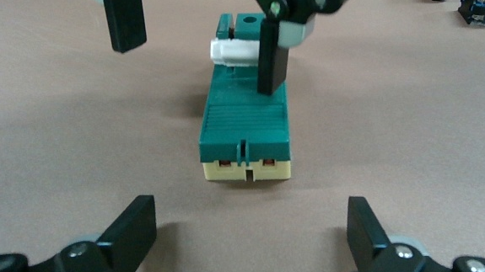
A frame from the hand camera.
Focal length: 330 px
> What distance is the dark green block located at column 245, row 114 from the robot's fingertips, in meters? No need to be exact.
0.05 m.
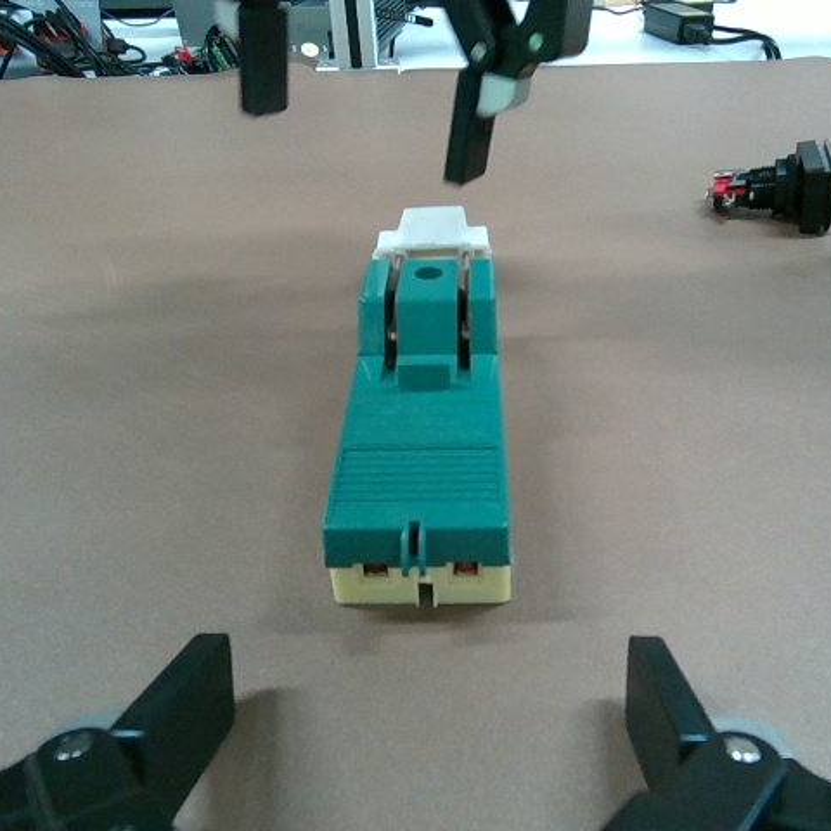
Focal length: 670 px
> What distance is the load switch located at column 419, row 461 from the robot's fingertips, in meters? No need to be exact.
0.05 m.
